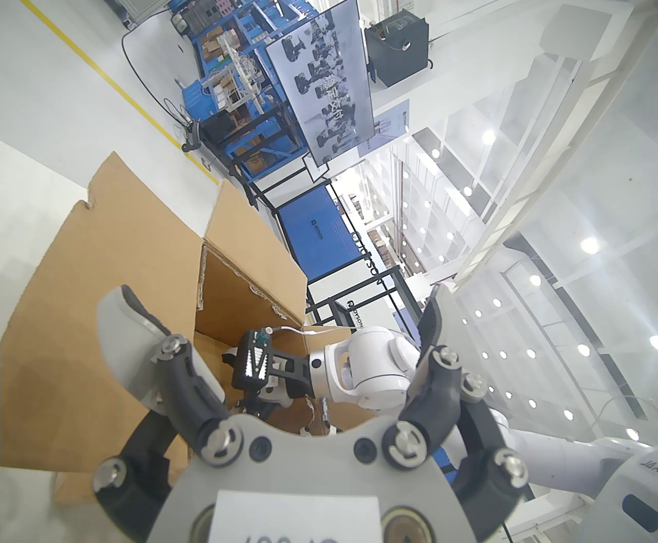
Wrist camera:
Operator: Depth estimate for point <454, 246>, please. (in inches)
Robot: Around 267.4 in.
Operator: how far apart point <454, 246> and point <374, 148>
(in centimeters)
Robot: Close to 442.8 cm.
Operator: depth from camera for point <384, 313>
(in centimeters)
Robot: Maybe 310.8 cm.
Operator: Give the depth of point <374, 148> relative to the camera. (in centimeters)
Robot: 372.8 cm from the camera.
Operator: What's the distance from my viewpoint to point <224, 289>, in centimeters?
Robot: Depth: 38.2 cm.
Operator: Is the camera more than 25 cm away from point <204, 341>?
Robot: yes
